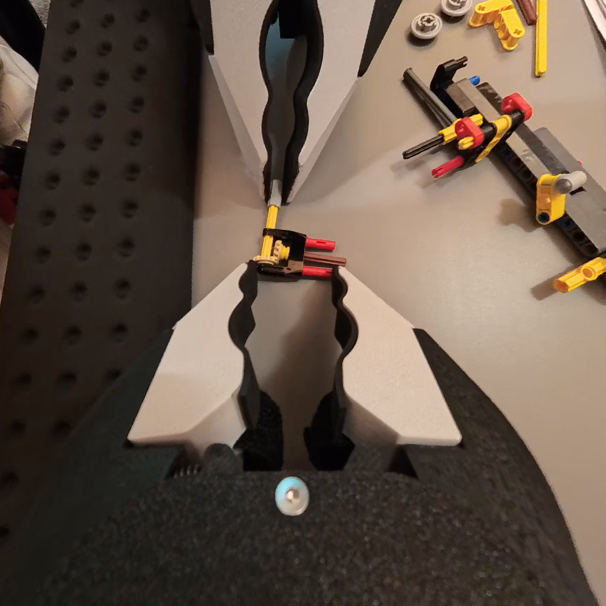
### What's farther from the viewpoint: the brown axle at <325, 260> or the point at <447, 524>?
The brown axle at <325, 260> is the more distant one.

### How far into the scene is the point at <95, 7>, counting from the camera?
Roughly 6.9 inches from the viewpoint.

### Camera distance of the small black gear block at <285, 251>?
Depth: 5.9 inches.

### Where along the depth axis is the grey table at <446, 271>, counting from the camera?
I'd say 6.0 inches.

